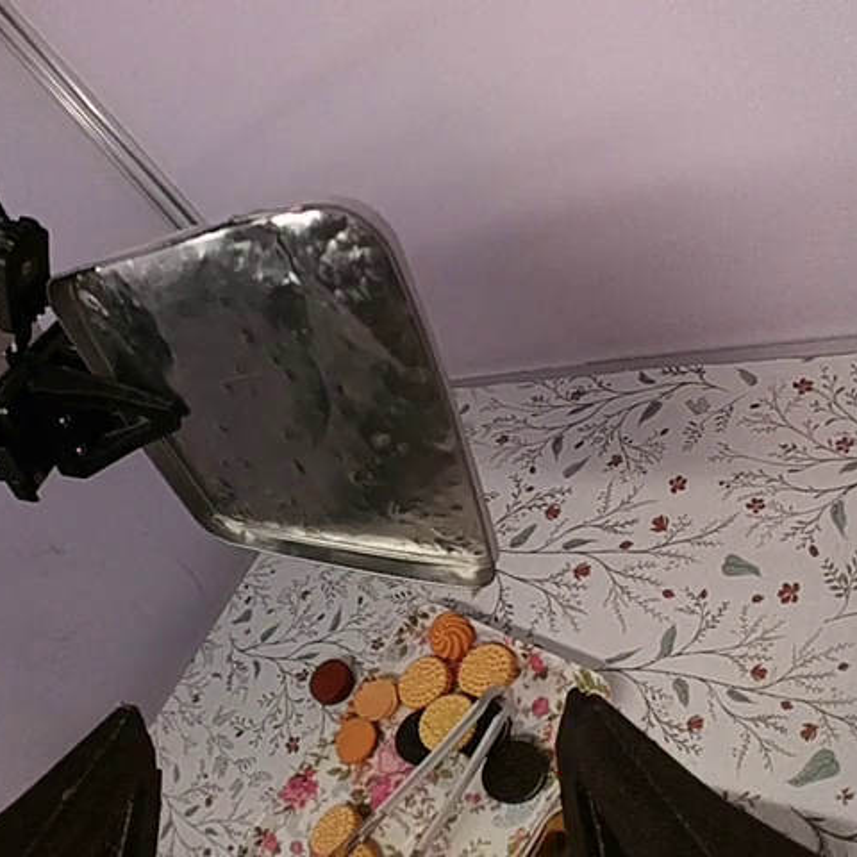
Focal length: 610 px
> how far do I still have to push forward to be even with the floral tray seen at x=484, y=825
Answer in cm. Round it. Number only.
14
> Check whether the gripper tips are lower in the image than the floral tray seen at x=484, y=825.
no
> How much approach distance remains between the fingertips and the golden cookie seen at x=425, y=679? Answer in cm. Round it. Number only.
27
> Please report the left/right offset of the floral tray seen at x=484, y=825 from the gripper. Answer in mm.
right by 92
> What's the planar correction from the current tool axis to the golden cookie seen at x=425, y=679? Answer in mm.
right by 61, then down by 298
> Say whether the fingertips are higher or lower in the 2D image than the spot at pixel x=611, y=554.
lower
